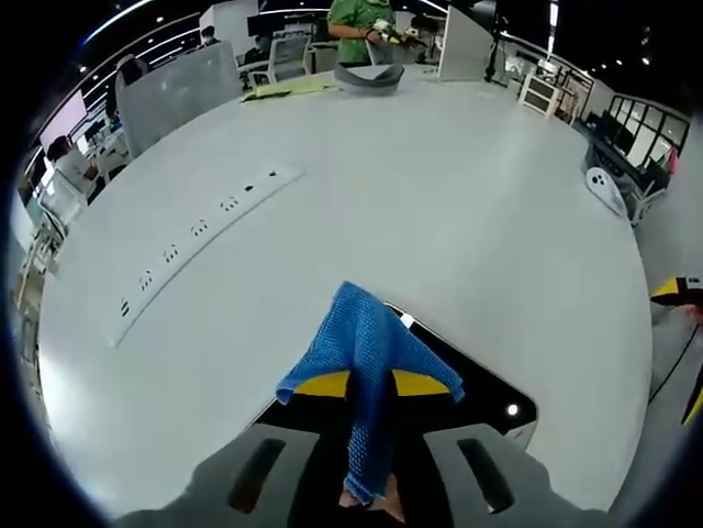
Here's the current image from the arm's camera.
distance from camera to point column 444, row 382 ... 11 cm
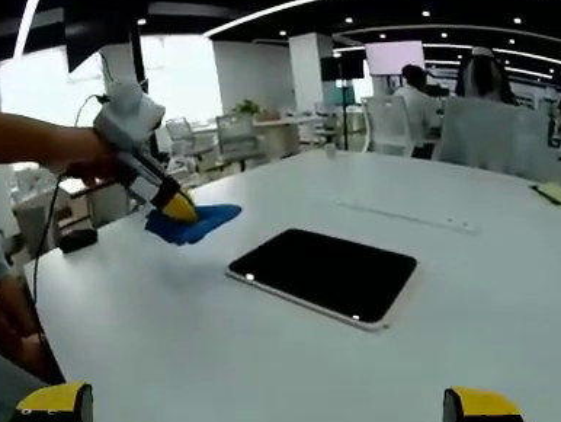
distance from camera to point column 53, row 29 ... 284 cm
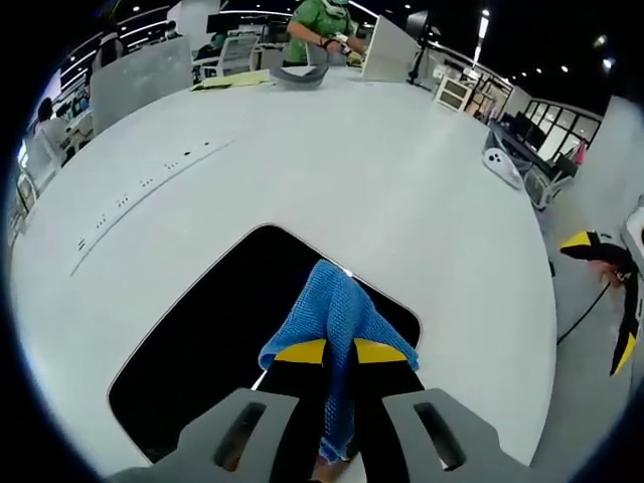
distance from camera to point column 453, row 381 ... 13 cm
